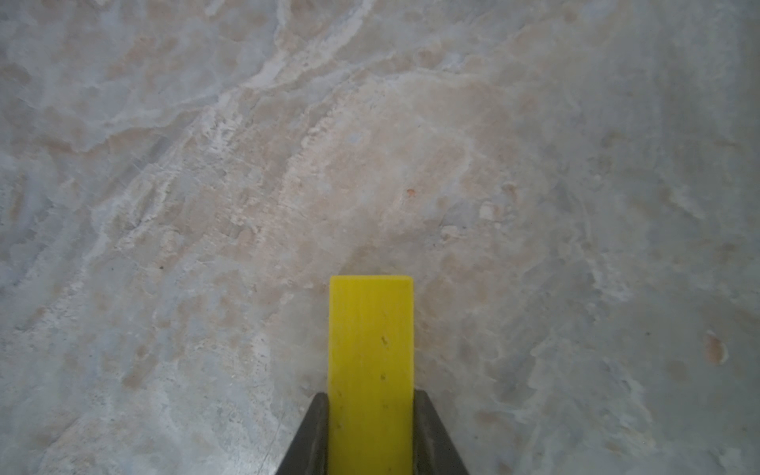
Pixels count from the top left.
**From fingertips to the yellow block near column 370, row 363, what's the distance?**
19 mm.

